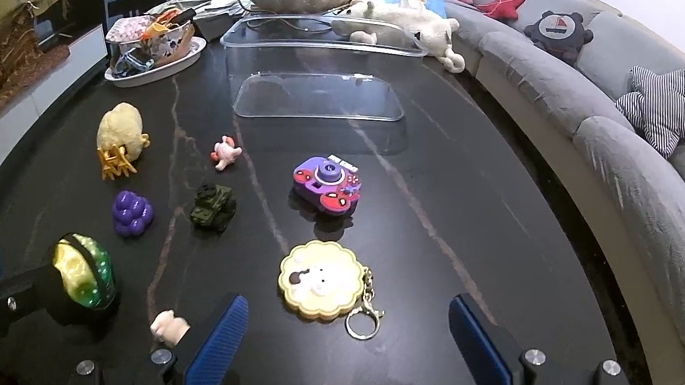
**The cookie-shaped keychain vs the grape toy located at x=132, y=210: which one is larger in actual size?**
the cookie-shaped keychain

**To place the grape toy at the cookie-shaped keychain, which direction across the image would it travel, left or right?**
right

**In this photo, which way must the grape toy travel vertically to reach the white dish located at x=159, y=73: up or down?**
up

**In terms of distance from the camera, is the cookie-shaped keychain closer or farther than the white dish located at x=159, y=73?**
closer

